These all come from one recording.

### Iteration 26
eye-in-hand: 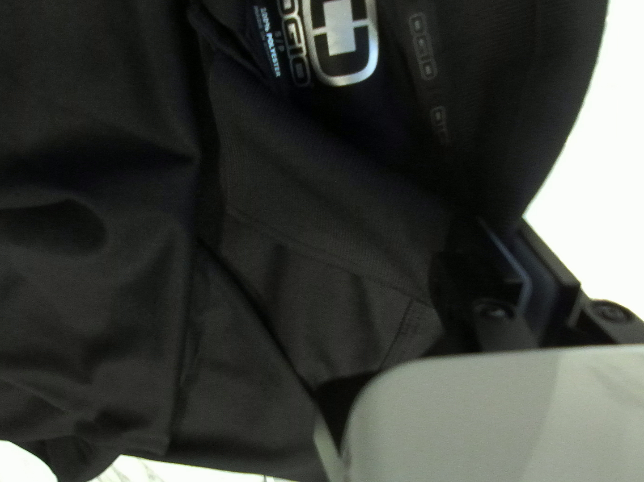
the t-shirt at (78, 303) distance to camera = 22.3 cm
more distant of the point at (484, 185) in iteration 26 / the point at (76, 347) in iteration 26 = the point at (76, 347) in iteration 26
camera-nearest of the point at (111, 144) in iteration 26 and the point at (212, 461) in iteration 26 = the point at (111, 144) in iteration 26

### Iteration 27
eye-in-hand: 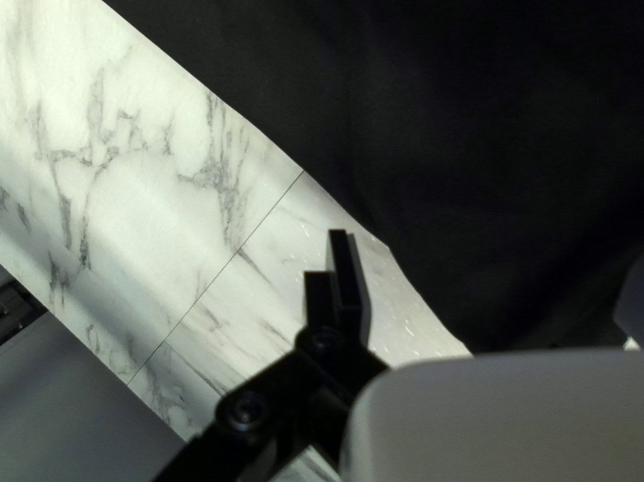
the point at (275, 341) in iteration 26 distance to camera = 22.4 cm

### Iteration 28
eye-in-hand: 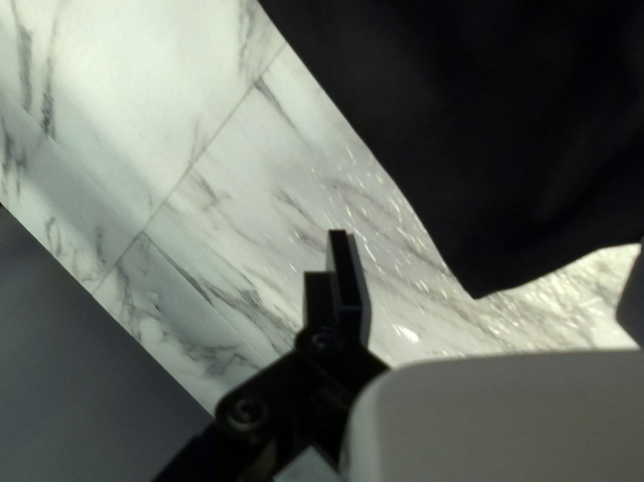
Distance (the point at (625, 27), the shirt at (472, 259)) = 10.1 cm
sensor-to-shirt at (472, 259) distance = 21.4 cm
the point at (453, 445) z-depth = 6.6 cm
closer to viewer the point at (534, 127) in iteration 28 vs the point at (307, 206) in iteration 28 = the point at (534, 127) in iteration 28
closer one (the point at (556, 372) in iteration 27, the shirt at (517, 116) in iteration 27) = the point at (556, 372) in iteration 27

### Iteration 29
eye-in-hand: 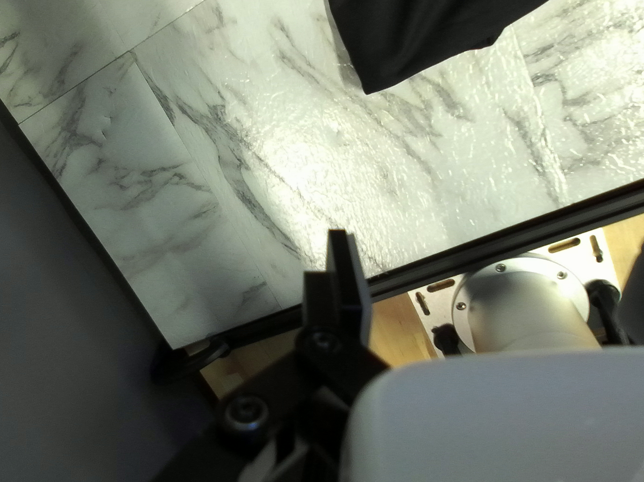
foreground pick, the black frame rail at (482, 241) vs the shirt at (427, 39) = the shirt
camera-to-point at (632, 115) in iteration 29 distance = 42.1 cm
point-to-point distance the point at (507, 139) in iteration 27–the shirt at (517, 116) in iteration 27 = 0.8 cm
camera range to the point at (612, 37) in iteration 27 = 13.3 cm
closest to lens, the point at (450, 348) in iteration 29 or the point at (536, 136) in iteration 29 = the point at (536, 136) in iteration 29
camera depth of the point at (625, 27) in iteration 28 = 14.1 cm
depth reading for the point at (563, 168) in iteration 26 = 17.9 cm
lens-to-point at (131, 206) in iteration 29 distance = 51.6 cm
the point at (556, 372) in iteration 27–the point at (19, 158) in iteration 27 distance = 40.2 cm
